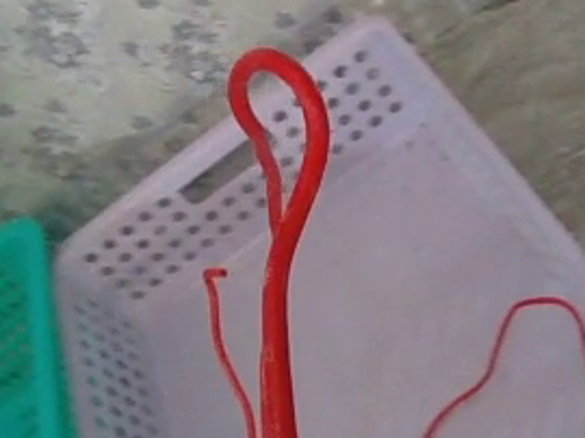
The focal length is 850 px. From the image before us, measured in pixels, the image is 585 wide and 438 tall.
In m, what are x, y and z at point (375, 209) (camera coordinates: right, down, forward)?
(0.051, -0.005, 0.519)

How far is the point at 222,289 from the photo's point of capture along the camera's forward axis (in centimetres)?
55.0

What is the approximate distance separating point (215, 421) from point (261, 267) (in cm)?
10.4

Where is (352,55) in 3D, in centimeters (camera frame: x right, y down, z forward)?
(3.5, -9.5, 50.2)

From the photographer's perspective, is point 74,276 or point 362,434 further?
point 74,276

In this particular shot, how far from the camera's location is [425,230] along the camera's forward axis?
48.8 centimetres

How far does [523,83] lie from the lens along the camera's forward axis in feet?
1.703

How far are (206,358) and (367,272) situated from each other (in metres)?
0.115

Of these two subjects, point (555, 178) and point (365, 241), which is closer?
point (555, 178)

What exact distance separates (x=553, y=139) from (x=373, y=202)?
11.2cm

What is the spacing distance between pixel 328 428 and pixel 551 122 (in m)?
0.217

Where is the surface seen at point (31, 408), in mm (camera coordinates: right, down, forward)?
(-182, 132, 583)

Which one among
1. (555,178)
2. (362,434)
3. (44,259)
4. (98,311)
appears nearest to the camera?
(362,434)

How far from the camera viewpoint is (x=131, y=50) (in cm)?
53.6

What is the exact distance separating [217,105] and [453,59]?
0.159 meters

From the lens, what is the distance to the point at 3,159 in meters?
0.562

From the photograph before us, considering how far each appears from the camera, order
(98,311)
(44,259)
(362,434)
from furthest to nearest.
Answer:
(98,311) > (44,259) > (362,434)

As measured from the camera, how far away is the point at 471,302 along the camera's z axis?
44.6 cm

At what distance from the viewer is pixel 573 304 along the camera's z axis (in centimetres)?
41.0

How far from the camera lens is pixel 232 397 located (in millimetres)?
495

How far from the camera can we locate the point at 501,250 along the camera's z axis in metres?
0.453

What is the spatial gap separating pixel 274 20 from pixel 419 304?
0.208 meters

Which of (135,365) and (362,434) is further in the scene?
(135,365)
